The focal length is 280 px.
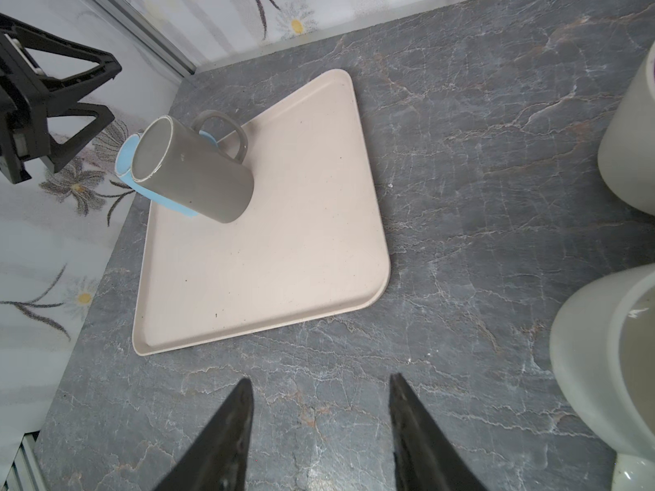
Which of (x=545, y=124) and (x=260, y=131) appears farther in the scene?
(x=260, y=131)

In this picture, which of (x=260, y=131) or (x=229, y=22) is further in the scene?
(x=229, y=22)

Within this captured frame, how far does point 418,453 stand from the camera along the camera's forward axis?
0.070 meters

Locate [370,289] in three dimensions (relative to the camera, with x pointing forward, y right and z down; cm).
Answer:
(25.0, 3.8, 3.6)

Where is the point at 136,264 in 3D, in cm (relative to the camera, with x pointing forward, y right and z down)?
(46.4, -32.5, 3.0)

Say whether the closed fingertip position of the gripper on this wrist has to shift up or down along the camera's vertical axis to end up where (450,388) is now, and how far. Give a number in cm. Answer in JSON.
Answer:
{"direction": "down", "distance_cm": 4.9}

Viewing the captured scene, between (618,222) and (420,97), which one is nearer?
(618,222)

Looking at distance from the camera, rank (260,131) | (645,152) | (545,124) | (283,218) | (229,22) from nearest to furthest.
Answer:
(645,152) → (545,124) → (283,218) → (260,131) → (229,22)

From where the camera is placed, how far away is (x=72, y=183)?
0.488 m

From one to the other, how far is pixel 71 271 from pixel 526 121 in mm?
715

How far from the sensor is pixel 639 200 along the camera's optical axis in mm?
168

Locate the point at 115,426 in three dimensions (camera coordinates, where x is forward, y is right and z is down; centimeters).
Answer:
(38.2, -29.3, 23.3)

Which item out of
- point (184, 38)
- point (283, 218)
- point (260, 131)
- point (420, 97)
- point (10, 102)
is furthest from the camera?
point (184, 38)

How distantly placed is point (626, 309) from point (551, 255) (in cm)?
9.7

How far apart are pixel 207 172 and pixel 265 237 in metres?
0.094

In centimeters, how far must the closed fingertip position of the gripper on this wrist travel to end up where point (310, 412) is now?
18.2

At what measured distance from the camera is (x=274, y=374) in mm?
280

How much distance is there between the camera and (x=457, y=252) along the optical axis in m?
0.226

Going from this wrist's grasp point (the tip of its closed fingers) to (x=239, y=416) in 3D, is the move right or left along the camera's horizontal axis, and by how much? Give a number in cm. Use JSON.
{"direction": "left", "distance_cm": 2.2}

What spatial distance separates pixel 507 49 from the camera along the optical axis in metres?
0.247

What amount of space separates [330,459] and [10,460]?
647mm

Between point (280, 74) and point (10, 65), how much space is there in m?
0.297

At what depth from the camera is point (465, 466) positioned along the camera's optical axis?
0.065 m

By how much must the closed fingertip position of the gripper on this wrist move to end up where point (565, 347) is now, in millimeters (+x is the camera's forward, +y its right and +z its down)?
(54, 127, 2)

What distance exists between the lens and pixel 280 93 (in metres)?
0.391

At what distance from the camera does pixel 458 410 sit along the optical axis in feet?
0.658

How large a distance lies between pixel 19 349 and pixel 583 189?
788 millimetres
